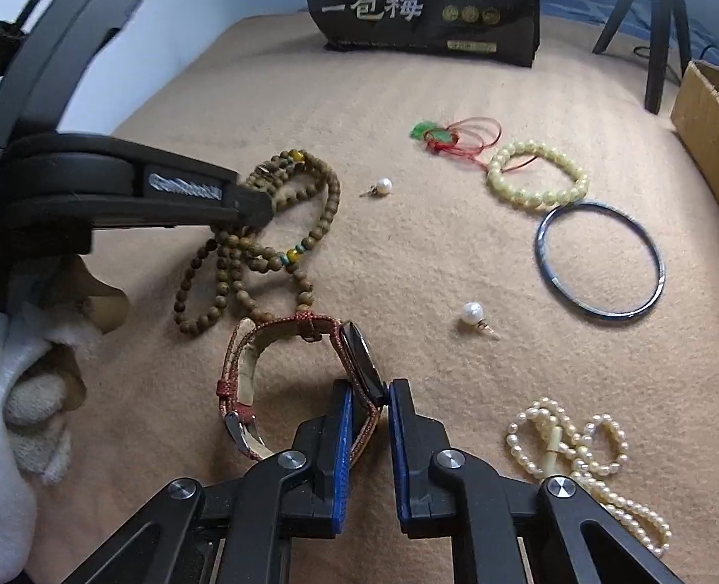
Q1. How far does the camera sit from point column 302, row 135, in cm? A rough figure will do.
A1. In camera coordinates, point column 302, row 135 has a depth of 24 centimetres.

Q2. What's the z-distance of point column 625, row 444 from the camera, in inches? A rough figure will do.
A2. From the viewpoint of this photo, point column 625, row 444 is 4 inches away.

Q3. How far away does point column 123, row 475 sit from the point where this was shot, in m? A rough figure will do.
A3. Point column 123, row 475 appears at a camera distance of 0.13 metres.

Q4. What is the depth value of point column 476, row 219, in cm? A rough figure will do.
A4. The camera is separated from point column 476, row 219 by 17 centimetres.

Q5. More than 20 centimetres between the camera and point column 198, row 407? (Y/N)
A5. N

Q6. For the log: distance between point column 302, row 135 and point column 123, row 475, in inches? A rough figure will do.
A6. The estimated distance from point column 123, row 475 to point column 302, row 135 is 10 inches.

